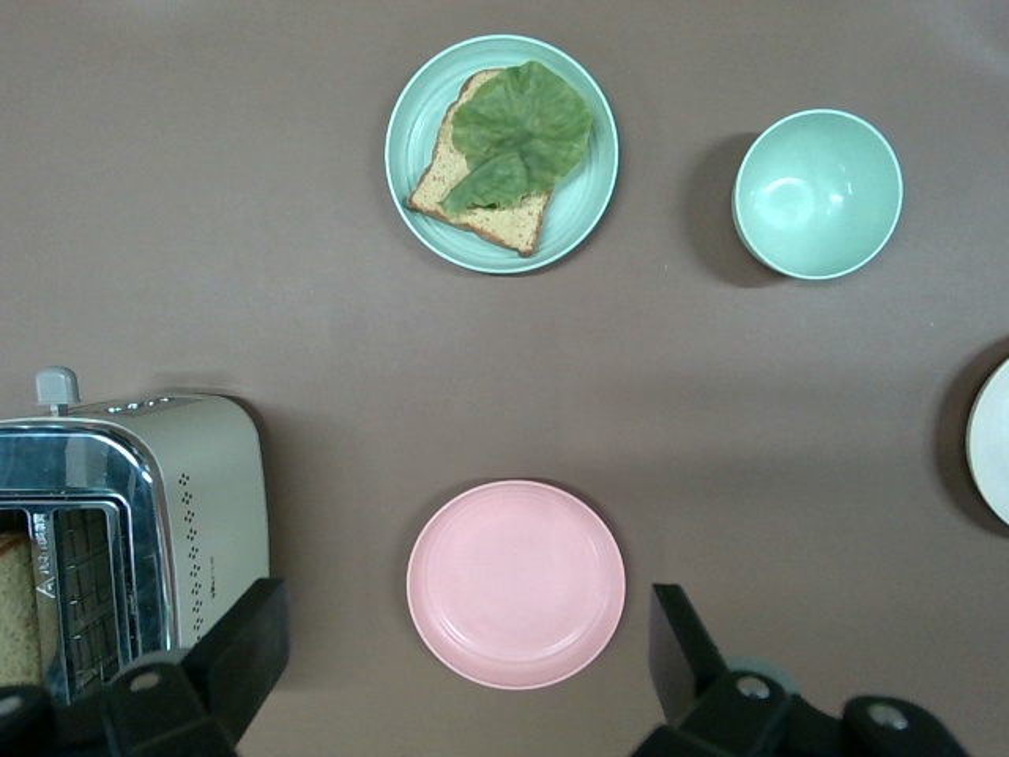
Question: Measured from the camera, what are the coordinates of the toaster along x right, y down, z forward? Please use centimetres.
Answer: (-23.9, 6.9, 39.0)

